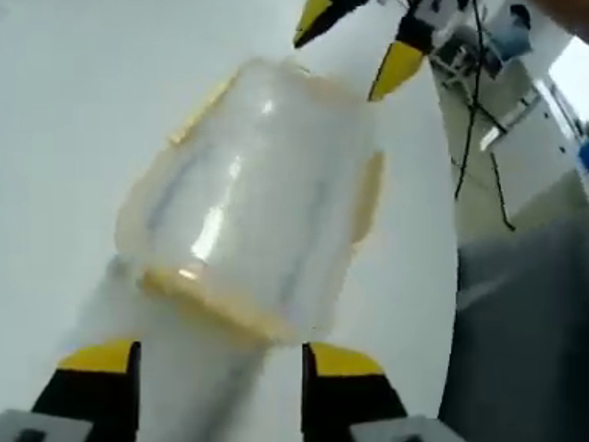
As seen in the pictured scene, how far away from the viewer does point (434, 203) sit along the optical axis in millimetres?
359

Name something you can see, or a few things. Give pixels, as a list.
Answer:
- clear plastic food container (250,196)

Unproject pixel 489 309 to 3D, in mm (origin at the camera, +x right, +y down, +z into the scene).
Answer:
(220, 99, 308)

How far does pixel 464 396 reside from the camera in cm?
26.9

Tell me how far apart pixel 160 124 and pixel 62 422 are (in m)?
0.231

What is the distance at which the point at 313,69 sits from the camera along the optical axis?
368 mm

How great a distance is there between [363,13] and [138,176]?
0.600 m

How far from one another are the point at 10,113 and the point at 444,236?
435 millimetres

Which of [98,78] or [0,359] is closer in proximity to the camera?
[0,359]

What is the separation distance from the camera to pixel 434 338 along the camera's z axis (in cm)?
27.5

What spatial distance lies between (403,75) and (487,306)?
26.3 centimetres

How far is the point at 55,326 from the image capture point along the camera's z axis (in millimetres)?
142

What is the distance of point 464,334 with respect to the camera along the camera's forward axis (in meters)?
0.313

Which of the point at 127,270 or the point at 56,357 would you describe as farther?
the point at 127,270

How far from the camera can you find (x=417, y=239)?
0.317 meters

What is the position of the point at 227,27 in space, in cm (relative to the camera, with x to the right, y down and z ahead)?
(-7.2, -23.1, 33.7)

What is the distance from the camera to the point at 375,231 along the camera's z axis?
0.955 feet

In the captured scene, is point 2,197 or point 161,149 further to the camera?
point 161,149
